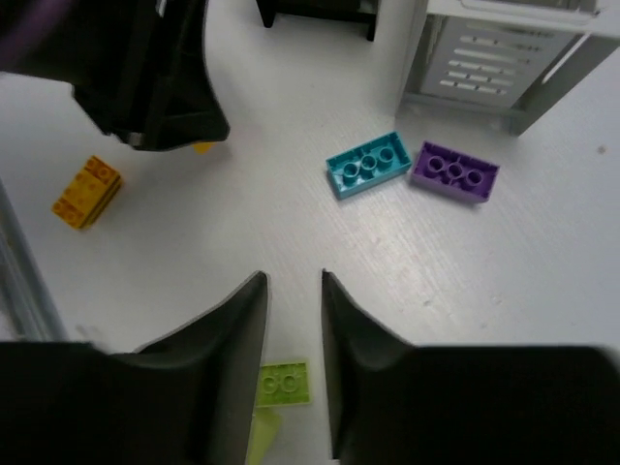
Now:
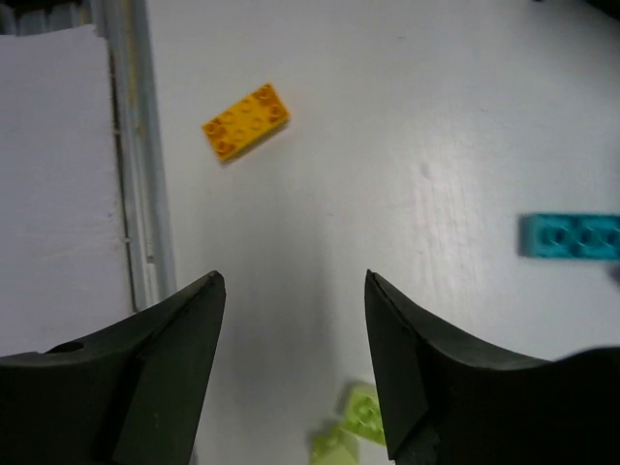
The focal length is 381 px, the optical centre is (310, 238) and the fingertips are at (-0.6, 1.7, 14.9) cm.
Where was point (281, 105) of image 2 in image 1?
[107, 166]
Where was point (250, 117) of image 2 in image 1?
[86, 186]
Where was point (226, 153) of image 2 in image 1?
[76, 222]
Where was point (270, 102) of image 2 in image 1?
[99, 167]
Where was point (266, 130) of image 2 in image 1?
[104, 191]
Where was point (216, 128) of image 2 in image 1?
[62, 205]
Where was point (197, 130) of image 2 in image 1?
[52, 216]
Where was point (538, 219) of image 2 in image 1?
[334, 164]
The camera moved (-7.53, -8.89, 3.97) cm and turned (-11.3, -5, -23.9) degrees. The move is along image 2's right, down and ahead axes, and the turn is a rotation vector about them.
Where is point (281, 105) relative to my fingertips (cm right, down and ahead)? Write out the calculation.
In image 1: (107, 166)
Lens distortion: small
Corrected for the turn = (107, 166) rotated by (11.3, 5, 23.9) degrees = (196, 16)
Shift in y = 16 − 105 = -89 px
Pixels from centre = 16 − 238 = -222 px
Depth = (focal length × move down − pixels from centre × move ahead) ÷ shift = (381 × (-8.89) − (-222) × 3.97) ÷ (-89) = (-3387.09 − (-881.34)) ÷ (-89) = -2505.75 ÷ (-89) = 28.2 cm
Right of the camera = (x − centre x) × depth ÷ focal length = (281 − 310) × 28.2 ÷ 381 = -2.1 cm
Down from the camera = (y − centre y) × depth ÷ focal length = (105 − 238) × 28.2 ÷ 381 = -9.8 cm
Offset = (right, down, depth) − fingertips = (-2.1, -9.8, 28.2) − (-0.6, 1.7, 14.9) = (-1.5, -11.5, 13.3) cm
Between the fingers? no
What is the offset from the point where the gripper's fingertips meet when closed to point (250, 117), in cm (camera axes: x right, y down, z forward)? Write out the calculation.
In image 1: (86, 186)
Lens distortion: small
Corrected for the turn = (86, 186) rotated by (11.3, 5, 23.9) degrees = (170, 29)
Shift in y = 29 − 117 = -88 px
Pixels from centre = 29 − 238 = -209 px
Depth = (focal length × move down − pixels from centre × move ahead) ÷ shift = (381 × (-8.89) − (-209) × 3.97) ÷ (-88) = (-3387.09 − (-829.73)) ÷ (-88) = -2557.36 ÷ (-88) = 29.1 cm
Right of the camera = (x − centre x) × depth ÷ focal length = (250 − 310) × 29.1 ÷ 381 = -4.6 cm
Down from the camera = (y − centre y) × depth ÷ focal length = (117 − 238) × 29.1 ÷ 381 = -9.2 cm
Offset = (right, down, depth) − fingertips = (-4.6, -9.2, 29.1) − (-0.6, 1.7, 14.9) = (-4.0, -10.9, 14.2) cm
Between the fingers? no
